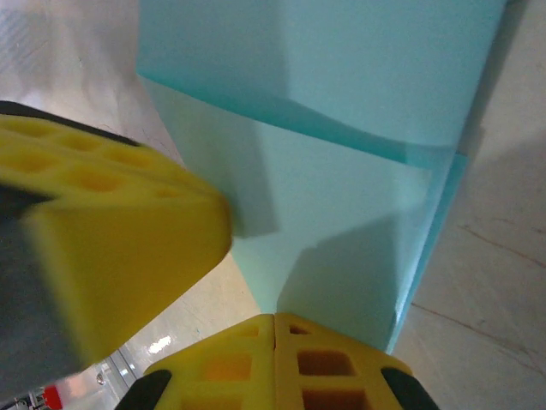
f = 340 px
What's the camera depth reading for the spot at (346, 260), in mm?

roughly 69mm

Depth-wise, which is further back, the spot at (94, 114) or the spot at (44, 269)?

the spot at (94, 114)

camera to the spot at (262, 30) distance pls
(in mm)

roughly 73mm

Let me know how far beyond the spot at (291, 371) the spot at (222, 46) sits along the viewing direction. (in mm)

roughly 22mm

distance the spot at (346, 260) and the spot at (44, 269)
(in mm)

roughly 54mm

